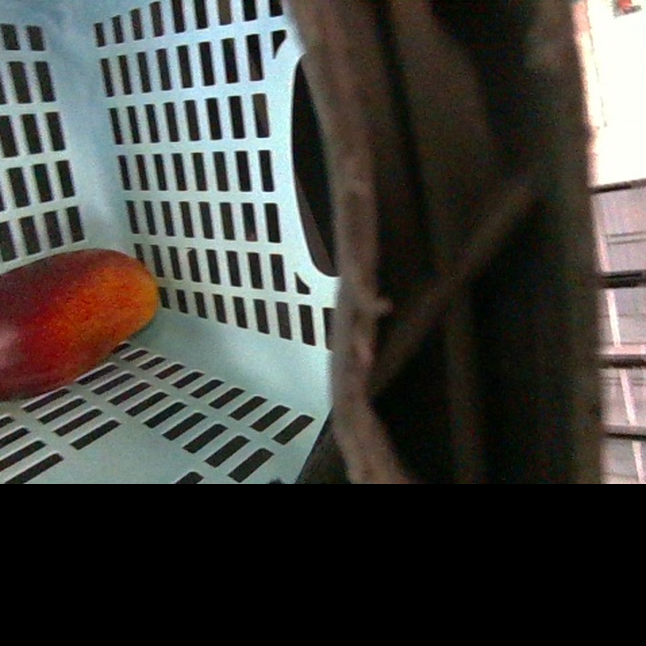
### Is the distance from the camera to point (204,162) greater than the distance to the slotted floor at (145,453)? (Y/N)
Y

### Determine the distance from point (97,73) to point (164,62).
48 mm

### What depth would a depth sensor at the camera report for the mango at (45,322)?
279 mm

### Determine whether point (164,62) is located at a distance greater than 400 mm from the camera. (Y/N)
N

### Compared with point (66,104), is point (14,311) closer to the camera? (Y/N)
Y

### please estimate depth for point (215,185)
290 mm

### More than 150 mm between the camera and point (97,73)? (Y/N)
Y

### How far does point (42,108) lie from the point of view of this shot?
315 mm

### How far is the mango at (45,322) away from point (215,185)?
113 mm

